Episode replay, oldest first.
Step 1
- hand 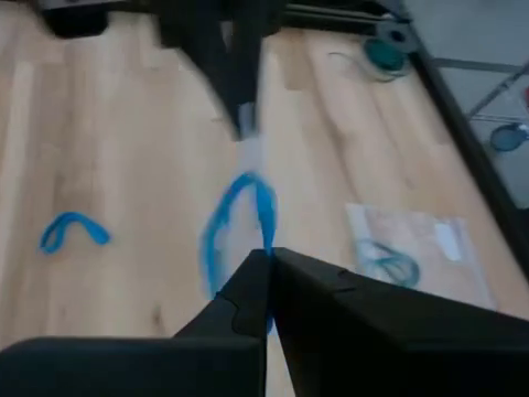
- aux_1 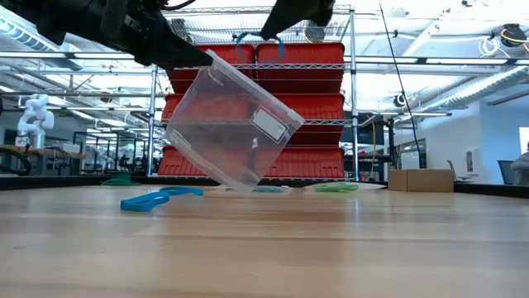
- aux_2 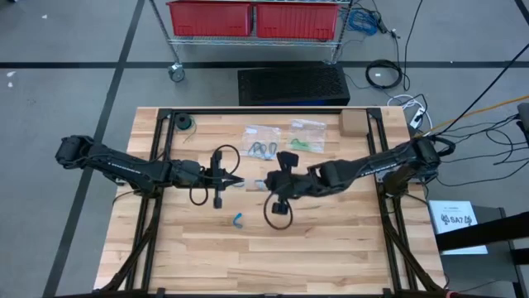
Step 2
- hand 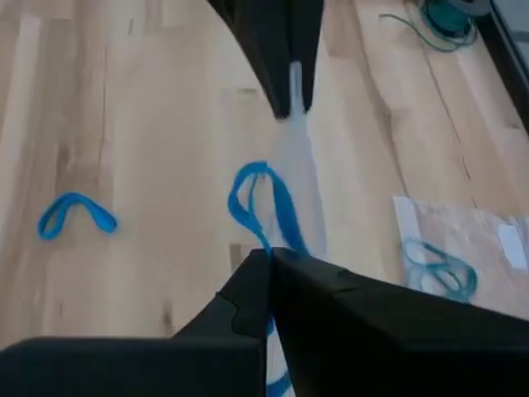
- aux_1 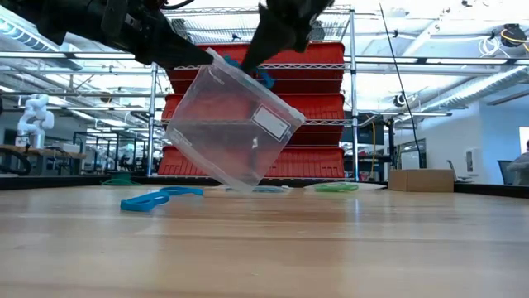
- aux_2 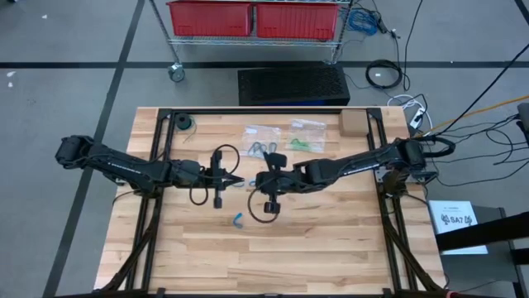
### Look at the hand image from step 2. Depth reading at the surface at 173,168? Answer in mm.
297 mm

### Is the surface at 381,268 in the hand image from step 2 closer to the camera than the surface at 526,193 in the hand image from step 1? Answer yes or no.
Yes

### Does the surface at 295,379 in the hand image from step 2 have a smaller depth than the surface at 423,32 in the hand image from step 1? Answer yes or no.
Yes

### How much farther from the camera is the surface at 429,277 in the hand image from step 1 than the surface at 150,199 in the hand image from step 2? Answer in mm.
110 mm

